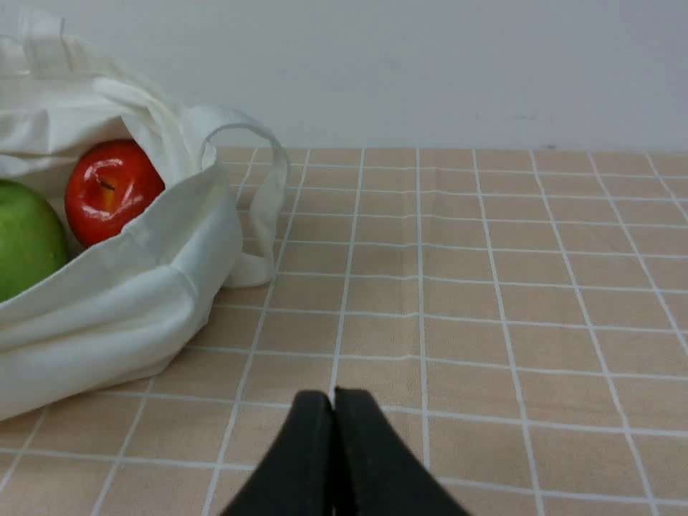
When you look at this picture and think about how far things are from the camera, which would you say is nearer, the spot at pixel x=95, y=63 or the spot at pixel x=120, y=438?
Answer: spot at pixel x=120, y=438
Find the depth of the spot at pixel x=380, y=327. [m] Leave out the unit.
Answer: 0.381
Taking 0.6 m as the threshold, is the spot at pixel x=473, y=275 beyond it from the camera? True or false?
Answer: False.
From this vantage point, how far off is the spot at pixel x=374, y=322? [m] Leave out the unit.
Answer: 0.384
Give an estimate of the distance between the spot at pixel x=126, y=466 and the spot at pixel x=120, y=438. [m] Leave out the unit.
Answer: 0.018
